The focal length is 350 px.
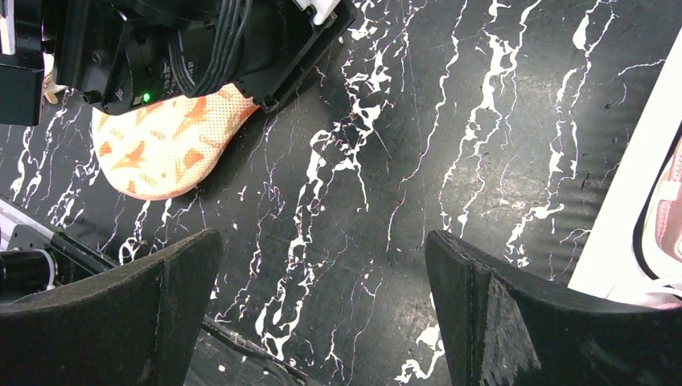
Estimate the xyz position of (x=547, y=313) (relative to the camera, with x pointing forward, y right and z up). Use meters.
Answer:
(0.067, 0.040, -0.022)

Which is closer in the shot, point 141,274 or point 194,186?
point 141,274

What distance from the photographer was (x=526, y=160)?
264 mm

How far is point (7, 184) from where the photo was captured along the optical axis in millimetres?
509

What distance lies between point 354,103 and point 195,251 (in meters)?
0.24

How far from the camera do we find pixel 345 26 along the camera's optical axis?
223mm

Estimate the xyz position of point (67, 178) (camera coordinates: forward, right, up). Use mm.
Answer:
(460, -365, 25)

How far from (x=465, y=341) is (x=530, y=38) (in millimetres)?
264

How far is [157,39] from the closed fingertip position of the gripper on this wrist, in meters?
0.11

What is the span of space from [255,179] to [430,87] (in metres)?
0.19

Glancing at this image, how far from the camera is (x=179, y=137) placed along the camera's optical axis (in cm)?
33.3

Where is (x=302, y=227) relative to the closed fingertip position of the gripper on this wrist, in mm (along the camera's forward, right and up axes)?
(177, -28, -11)

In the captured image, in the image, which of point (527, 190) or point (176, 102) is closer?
point (527, 190)

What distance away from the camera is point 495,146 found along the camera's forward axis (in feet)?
0.90

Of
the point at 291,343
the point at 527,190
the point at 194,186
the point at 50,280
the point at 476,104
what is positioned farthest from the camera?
the point at 50,280

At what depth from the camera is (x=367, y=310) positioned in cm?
29.5

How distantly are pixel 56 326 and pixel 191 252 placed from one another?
57 mm

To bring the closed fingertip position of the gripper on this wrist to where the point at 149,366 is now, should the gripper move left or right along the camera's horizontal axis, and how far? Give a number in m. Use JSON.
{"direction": "left", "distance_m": 0.042}

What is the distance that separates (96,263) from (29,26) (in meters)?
0.37

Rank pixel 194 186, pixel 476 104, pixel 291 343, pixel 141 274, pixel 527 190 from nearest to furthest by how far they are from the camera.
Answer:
1. pixel 141 274
2. pixel 527 190
3. pixel 476 104
4. pixel 291 343
5. pixel 194 186

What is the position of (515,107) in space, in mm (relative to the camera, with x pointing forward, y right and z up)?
(272, 136, 70)

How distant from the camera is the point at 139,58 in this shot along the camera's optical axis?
147 millimetres

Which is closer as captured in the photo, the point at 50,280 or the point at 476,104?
the point at 476,104

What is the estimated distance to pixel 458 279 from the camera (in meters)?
0.11

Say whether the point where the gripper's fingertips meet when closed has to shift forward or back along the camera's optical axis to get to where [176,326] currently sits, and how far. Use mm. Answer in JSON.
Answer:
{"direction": "back", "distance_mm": 44}

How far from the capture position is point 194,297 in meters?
0.12
